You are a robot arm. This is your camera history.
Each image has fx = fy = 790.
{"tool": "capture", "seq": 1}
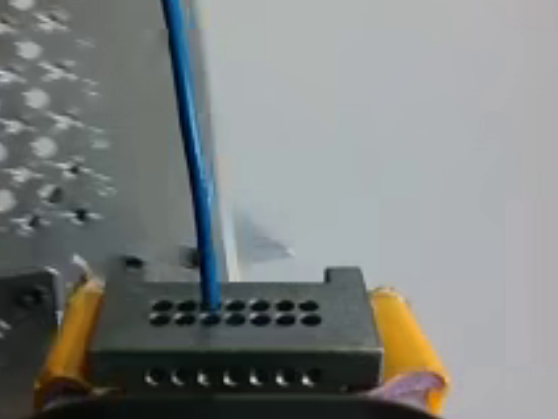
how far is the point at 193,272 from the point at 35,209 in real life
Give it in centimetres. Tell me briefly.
Looks like 7 cm.
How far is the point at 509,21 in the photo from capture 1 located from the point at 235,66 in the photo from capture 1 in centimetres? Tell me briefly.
Around 14 cm.
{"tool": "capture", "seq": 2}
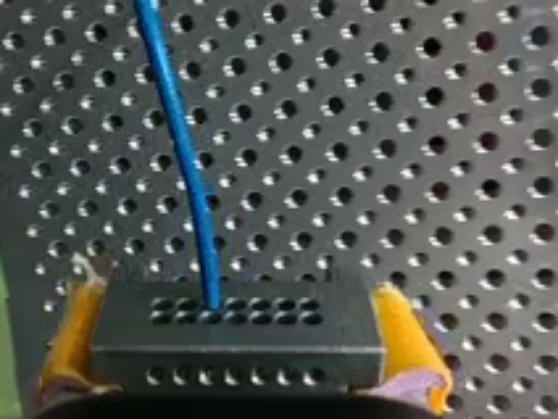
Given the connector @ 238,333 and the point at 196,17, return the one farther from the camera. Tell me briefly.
Looks like the point at 196,17.
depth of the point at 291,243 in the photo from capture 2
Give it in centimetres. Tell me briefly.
Somewhere near 36 cm.
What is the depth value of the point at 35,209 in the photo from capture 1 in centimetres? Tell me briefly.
The depth is 32 cm.
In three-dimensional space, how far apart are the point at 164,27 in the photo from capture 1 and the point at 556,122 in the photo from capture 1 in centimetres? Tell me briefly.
Around 21 cm.
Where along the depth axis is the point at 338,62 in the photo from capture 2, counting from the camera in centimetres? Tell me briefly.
33 cm, roughly.
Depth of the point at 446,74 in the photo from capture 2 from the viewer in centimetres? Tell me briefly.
Its depth is about 32 cm.
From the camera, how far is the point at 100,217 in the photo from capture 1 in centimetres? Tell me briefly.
33 cm.
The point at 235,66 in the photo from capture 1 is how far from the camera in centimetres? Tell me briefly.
That's 36 cm.
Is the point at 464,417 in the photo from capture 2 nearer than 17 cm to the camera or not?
No
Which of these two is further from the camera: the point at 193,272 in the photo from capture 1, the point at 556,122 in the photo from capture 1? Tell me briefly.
Looks like the point at 556,122 in the photo from capture 1.
